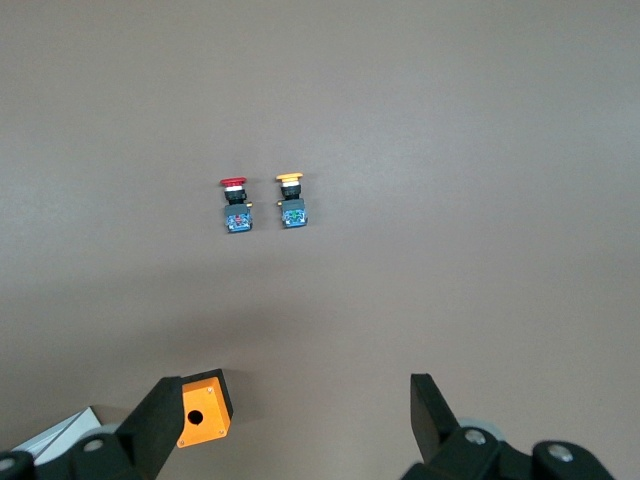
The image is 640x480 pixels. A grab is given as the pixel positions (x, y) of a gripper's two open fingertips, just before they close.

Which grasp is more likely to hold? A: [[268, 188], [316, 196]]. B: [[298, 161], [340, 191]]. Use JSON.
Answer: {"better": "A", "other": "misses"}

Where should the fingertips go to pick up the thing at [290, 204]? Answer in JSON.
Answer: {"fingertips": [[272, 203], [310, 198]]}

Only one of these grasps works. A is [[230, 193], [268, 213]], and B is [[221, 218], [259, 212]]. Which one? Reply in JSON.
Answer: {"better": "B", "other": "finger_hits_object"}

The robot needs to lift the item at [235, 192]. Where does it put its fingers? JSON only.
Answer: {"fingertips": [[220, 206], [258, 202]]}

